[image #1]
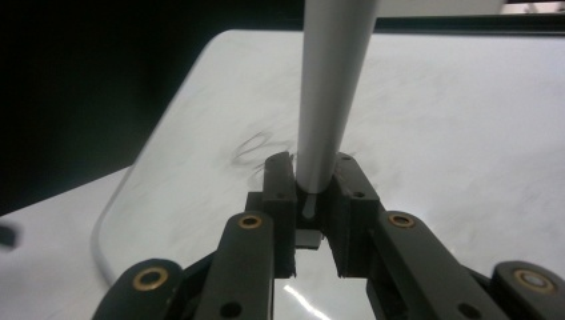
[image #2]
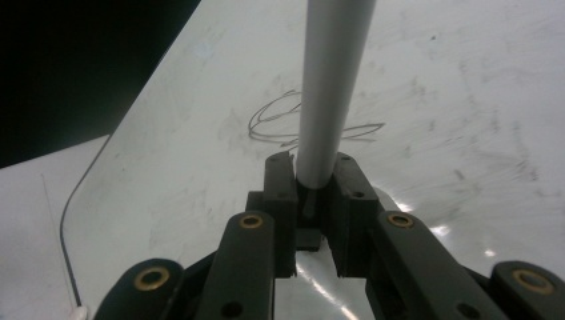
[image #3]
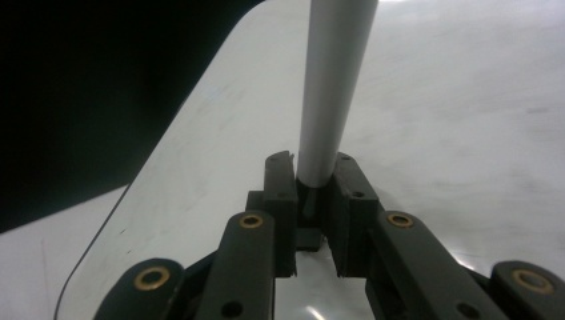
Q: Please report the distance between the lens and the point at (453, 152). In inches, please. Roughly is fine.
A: 4
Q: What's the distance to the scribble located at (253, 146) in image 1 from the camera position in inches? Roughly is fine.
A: 10
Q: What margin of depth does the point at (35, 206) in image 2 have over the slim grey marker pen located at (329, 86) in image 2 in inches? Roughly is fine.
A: 10
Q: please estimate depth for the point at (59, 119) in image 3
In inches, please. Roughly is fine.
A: 11
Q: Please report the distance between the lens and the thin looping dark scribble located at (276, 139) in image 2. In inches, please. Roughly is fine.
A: 6
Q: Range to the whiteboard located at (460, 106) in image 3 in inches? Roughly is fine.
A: 4
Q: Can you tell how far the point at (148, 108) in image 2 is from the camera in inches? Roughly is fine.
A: 9
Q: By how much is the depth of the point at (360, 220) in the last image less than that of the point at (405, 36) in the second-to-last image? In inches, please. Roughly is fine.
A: 2
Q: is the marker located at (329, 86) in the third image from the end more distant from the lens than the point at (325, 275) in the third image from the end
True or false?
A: false
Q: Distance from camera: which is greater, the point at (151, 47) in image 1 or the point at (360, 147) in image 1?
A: point at (151, 47) in image 1
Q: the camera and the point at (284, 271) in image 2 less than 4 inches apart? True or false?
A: true
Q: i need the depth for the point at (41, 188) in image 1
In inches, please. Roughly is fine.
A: 18
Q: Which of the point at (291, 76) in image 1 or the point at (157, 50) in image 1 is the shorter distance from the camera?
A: point at (291, 76) in image 1
